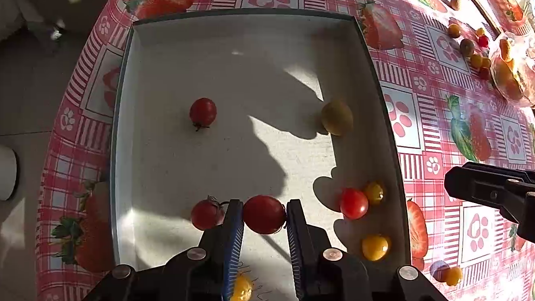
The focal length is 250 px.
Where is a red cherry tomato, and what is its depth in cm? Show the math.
Position in the image: (263, 214)
Opposite edges: (264, 195), (264, 234)
Span in pixels = 234 − 195 = 39 px
Physical span ≈ 1.9 cm
Distance = focal length × physical span ÷ span in pixels = 250 × 1.9 ÷ 39 = 12.2 cm
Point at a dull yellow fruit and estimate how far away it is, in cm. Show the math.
Position in the image: (335, 113)
Opposite edges: (327, 103), (346, 132)
Span in pixels = √((346 − 327)² + (132 − 103)²) = 35 px
Physical span ≈ 2.7 cm
Distance = focal length × physical span ÷ span in pixels = 250 × 2.7 ÷ 35 = 19.3 cm
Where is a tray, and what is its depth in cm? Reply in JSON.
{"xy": [268, 68], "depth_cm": 22.1}
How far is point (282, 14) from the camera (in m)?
0.208
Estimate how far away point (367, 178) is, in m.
0.199
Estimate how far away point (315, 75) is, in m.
0.224
